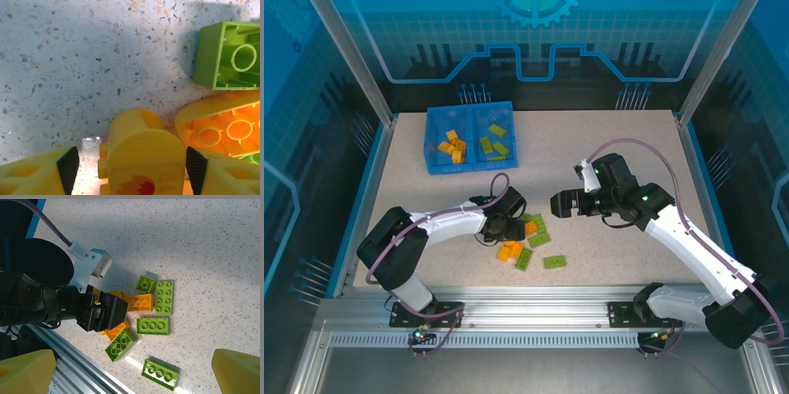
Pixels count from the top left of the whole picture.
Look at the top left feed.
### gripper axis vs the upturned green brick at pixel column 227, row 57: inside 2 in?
Nope.

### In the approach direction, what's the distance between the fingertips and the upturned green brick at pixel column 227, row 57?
Around 1.3 cm to go.

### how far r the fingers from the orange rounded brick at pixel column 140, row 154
The fingertips are 2.3 cm from the orange rounded brick at pixel column 140, row 154.

